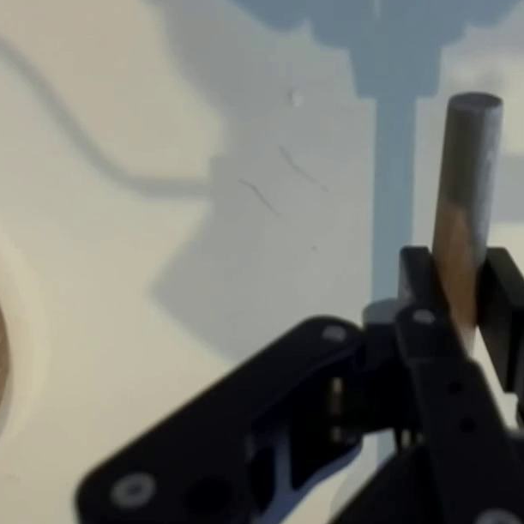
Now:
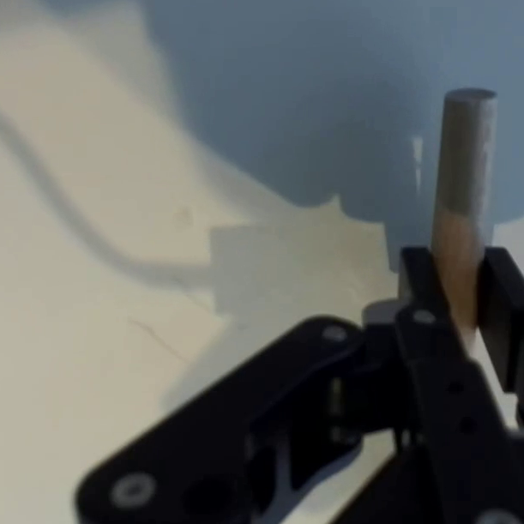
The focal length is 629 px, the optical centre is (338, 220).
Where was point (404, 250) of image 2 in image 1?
on the gripper
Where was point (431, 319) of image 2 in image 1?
on the gripper
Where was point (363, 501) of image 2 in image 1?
on the gripper
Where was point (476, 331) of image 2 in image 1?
moved
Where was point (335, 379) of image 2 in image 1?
on the gripper
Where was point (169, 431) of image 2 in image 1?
on the gripper
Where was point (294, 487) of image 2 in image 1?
on the gripper
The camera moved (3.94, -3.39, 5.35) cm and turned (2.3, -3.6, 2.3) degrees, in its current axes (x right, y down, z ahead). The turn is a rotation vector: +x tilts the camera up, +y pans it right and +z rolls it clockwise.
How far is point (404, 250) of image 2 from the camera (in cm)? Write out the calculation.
Same point in image 1: it moves with the camera, so can't triangulate
Depth by eye ≈ 16.6 cm
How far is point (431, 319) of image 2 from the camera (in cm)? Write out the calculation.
Same point in image 1: it moves with the camera, so can't triangulate
Depth by eye ≈ 12.6 cm
